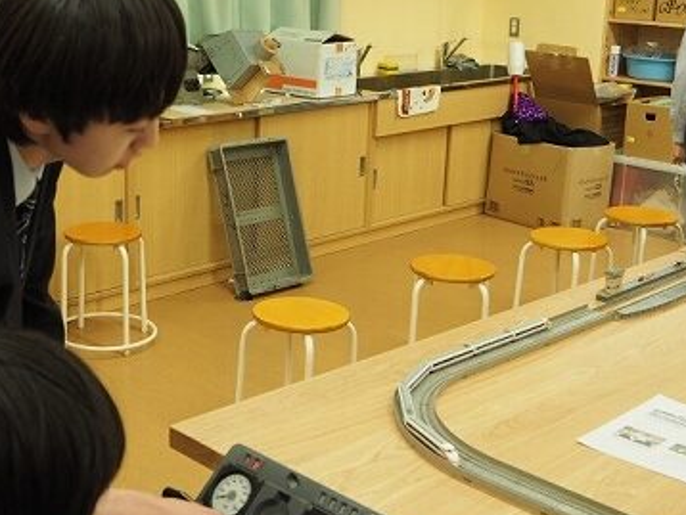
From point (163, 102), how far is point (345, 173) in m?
4.18

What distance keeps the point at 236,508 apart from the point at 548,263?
4.20 metres

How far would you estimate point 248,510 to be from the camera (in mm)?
1364

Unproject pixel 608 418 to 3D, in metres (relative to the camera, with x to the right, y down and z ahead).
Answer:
(0.44, 0.27, 1.90)

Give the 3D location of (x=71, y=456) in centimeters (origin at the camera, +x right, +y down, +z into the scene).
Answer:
(-19, 14, 75)

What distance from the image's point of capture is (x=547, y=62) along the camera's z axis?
616 cm

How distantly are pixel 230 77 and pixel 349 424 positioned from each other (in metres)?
3.38

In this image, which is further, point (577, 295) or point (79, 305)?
point (79, 305)

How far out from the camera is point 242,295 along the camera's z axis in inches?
184

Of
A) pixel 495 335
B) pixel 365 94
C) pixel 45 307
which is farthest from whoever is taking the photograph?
pixel 365 94

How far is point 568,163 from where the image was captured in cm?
579

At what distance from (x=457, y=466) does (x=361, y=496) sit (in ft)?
0.55

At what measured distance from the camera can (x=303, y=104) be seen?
4947mm

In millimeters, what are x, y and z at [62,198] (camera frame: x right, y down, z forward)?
(-1078, -228, 4137)

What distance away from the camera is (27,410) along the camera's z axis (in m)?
0.74

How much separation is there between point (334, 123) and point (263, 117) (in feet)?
1.58

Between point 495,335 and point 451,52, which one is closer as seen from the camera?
point 495,335

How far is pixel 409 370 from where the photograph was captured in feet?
6.65

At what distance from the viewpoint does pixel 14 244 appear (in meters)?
1.19

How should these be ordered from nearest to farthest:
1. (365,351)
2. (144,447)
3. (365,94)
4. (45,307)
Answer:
(45,307), (144,447), (365,351), (365,94)

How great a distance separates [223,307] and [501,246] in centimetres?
176

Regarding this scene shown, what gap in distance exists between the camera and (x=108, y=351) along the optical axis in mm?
3946

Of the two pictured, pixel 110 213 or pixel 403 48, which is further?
pixel 403 48
